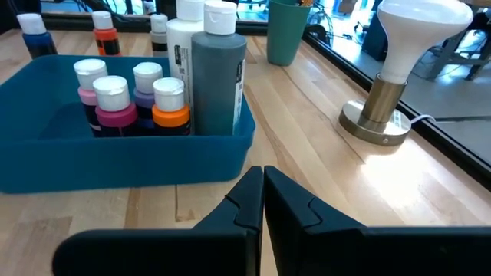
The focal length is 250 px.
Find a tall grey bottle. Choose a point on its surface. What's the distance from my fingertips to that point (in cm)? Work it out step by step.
Where the fingertips would meet: at (267, 179), depth ≈ 10.9 cm
Tall grey bottle: at (219, 46), depth ≈ 20.3 cm
Ahead = object depth - fingertip depth = 20.3 - 10.9 = 9.4 cm
Right of the fingertips ≈ -3.1 cm
Down from the fingertips ≈ -9.2 cm
Total distance = √(ahead² + right² + down²) = √(9.4² + (-3.1)² + (-9.2)²) = 13.5 cm
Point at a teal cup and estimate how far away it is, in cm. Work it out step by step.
Pixel: (288, 14)
Edges: (268, 31), (302, 34)
Apparent size = √((302 - 268)² + (34 - 31)²) = 34 px
True size ≈ 7.0 cm
Depth = focal length × true size / apparent size = 250 × 7.0 / 34 = 51.5 cm
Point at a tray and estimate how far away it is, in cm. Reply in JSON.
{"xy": [55, 159], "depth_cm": 20.8}
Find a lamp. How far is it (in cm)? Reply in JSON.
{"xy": [420, 21], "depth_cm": 25.5}
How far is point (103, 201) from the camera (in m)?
0.236
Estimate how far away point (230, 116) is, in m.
0.245
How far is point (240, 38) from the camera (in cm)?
21.5
